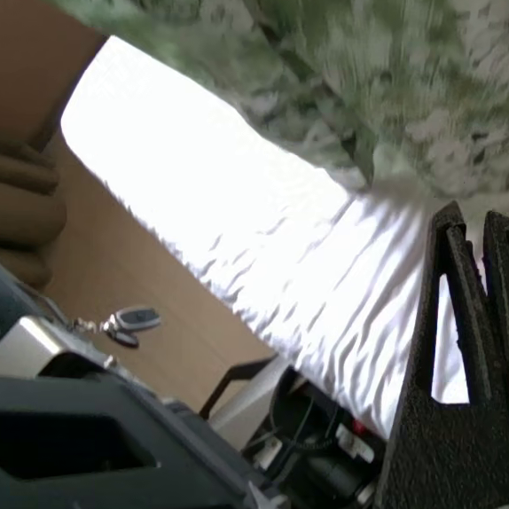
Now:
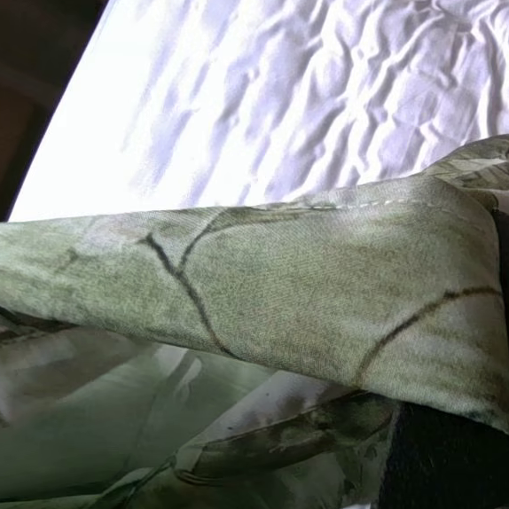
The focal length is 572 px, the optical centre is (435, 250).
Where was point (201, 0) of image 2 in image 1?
out of view
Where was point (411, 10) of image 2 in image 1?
out of view
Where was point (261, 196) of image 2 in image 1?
hidden
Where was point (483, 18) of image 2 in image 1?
out of view
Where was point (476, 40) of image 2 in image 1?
out of view
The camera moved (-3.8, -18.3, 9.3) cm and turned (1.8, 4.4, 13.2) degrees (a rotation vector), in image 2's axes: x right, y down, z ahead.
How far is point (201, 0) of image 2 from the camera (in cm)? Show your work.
Match in image 1: out of view, so can't triangulate
Depth by eye ≈ 77.7 cm
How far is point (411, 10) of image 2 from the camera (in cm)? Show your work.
Match in image 1: out of view, so can't triangulate
Depth by eye ≈ 71.3 cm
